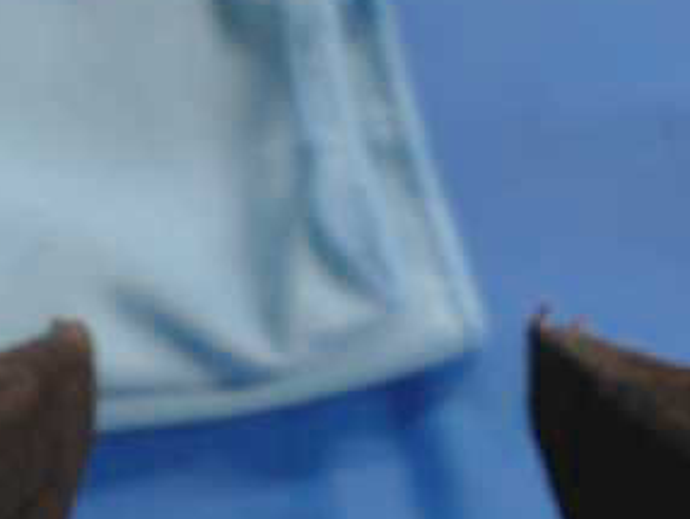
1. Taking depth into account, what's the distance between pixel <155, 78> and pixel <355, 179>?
6 cm
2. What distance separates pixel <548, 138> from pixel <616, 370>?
29 cm
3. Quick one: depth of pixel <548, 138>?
42 cm
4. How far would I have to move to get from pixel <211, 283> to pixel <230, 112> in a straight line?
6 cm
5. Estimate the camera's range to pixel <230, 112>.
41 cm
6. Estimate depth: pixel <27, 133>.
41 cm
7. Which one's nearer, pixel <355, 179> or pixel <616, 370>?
Pixel <616, 370>
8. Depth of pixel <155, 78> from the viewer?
42 cm
